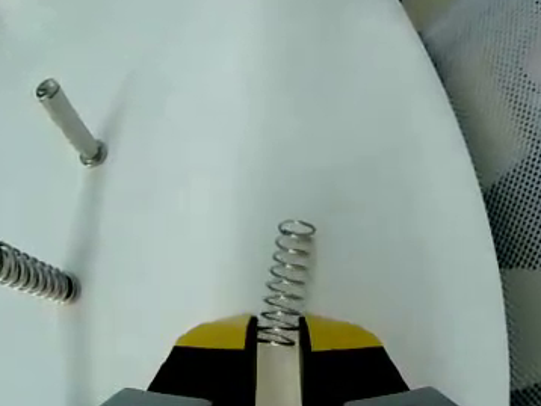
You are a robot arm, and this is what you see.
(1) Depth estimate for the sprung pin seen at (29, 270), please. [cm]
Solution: 9.6 cm
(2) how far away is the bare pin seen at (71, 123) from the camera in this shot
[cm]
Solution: 12.9 cm
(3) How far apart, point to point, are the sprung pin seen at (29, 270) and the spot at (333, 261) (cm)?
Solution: 13.0 cm
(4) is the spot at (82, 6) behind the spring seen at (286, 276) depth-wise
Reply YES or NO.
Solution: YES
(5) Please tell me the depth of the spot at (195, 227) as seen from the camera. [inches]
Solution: 5.8 in
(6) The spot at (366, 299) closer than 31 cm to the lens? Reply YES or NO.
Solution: YES
